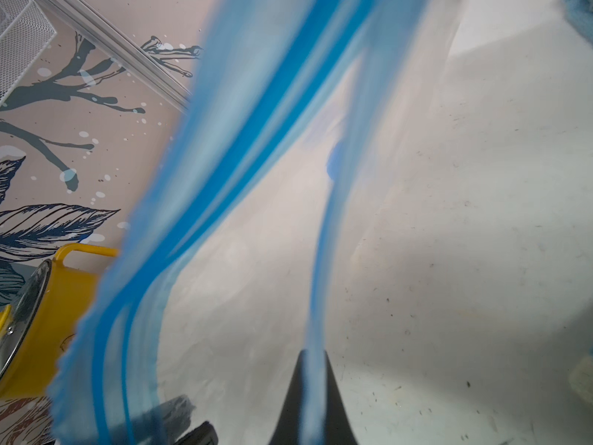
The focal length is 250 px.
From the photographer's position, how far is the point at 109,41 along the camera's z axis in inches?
22.78

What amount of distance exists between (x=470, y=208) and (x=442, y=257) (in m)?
0.04

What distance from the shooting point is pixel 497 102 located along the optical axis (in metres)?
0.19

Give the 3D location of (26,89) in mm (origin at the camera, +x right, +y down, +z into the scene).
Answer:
(-501, -230, 496)

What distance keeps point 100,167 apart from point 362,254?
24.34 inches

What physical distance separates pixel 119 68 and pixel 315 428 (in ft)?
2.58

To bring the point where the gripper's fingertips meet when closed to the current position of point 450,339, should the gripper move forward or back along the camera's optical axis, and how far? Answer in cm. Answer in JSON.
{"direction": "forward", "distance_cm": 6.1}

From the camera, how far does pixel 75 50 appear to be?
1.808 ft

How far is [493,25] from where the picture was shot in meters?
0.21

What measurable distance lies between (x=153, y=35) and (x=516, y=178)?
71.7 centimetres

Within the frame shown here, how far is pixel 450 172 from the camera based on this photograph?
19.3cm

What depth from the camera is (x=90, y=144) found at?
562 mm

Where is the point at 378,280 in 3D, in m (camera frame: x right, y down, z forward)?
(0.067, 0.044, 0.199)

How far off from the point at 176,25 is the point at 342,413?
0.69m

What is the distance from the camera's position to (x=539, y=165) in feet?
0.52

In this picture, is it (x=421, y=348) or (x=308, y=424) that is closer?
(x=308, y=424)

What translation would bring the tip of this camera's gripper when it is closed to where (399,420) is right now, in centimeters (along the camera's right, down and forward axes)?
(6.0, 7.0, 6.3)

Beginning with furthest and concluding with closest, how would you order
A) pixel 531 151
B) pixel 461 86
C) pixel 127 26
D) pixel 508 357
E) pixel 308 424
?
pixel 127 26 > pixel 461 86 > pixel 531 151 > pixel 508 357 > pixel 308 424

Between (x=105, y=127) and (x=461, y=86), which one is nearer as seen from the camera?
(x=461, y=86)

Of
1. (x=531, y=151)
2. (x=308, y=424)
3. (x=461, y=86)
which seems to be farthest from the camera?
(x=461, y=86)

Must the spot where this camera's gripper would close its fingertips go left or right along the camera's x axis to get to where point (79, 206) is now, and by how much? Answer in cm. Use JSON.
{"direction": "left", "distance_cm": 45.2}

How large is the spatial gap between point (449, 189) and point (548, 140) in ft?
0.22

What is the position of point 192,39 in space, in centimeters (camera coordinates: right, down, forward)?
(-22.5, -37.3, 55.8)

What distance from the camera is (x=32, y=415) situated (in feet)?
1.55

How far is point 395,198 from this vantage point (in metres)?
0.21

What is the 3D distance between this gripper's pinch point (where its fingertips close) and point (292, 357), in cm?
14.0
